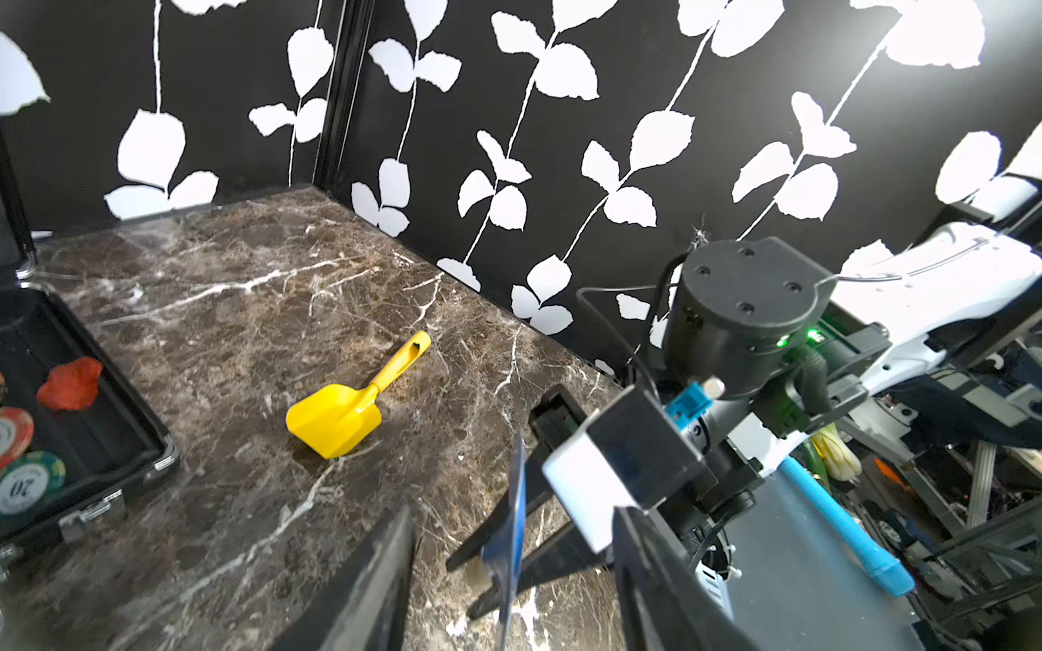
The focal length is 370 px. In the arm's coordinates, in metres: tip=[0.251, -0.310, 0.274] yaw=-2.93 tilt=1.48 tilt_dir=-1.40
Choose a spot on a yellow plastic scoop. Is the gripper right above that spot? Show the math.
Yellow plastic scoop: at (337, 419)
Going straight down, the gripper lands: below the image
Offset right in the image ≈ -0.081 m
Offset up in the image ≈ 0.202 m
Image right, in the arm's axes = (cos(yaw), sin(yaw)) = (cos(-2.93), sin(-2.93)) = (-0.978, -0.210)
Image up, in the arm's axes = (-sin(yaw), cos(yaw)) = (0.210, -0.978)
Move = offset right × image right + offset up × image up = -0.081 × (-0.978, -0.210) + 0.202 × (0.210, -0.978) = (0.122, -0.181) m
Target = tip + move = (0.251, -0.310) + (0.122, -0.181) = (0.373, -0.491) m
Distance to move = √(0.122² + (-0.181)²) = 0.218 m
Lined up (within 0.02 m)? 0.218 ≥ 0.02, so no
